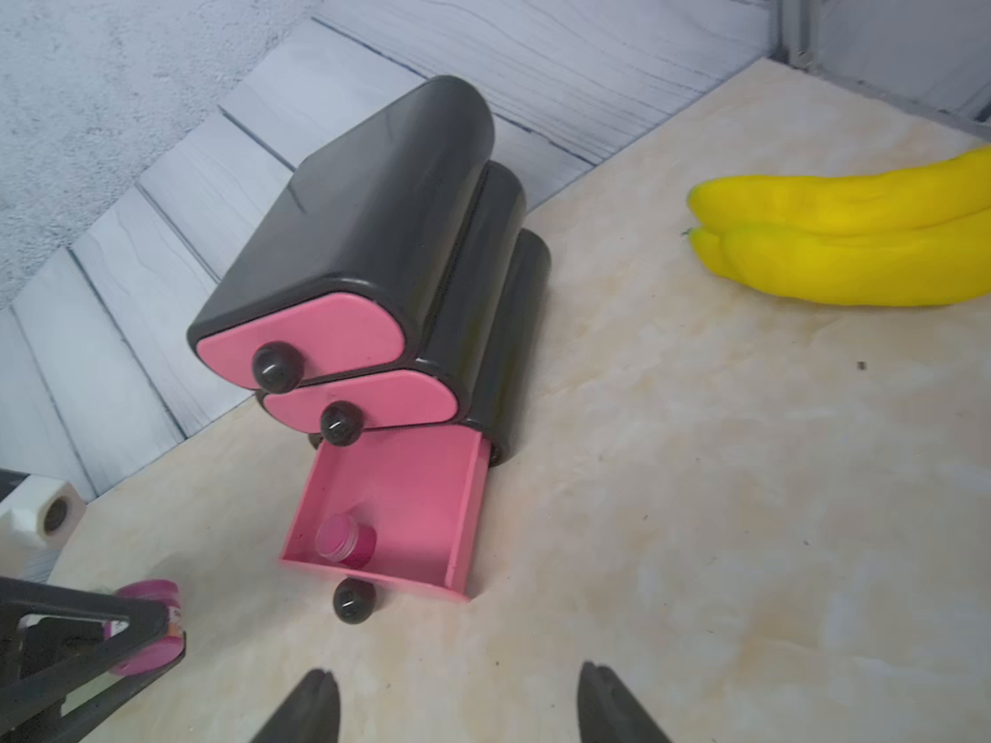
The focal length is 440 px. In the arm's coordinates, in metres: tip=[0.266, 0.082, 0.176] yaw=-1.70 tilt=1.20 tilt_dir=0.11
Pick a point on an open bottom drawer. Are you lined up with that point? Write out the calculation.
Open bottom drawer: pixel (416, 480)
Spot straight below the gripper: (642, 742)
Offset right in the picture ~ -0.131 m
Offset up in the picture ~ 0.160 m
Picture right, in the arm's axes = (cos(yaw), sin(yaw)) = (cos(-1.70), sin(-1.70)) = (-0.129, -0.992)
Picture up, in the arm's axes = (-sin(yaw), cos(yaw)) = (0.992, -0.129)
Move = offset right * picture right + offset up * picture up = -0.131 * (-0.129, -0.992) + 0.160 * (0.992, -0.129) = (0.176, 0.109) m
Goal = tip + move = (0.266, 0.082) + (0.176, 0.109) = (0.442, 0.191) m
Distance to move = sqrt(0.176**2 + 0.109**2) = 0.207 m
Lined up (within 0.02 m)? 0.207 >= 0.02, so no
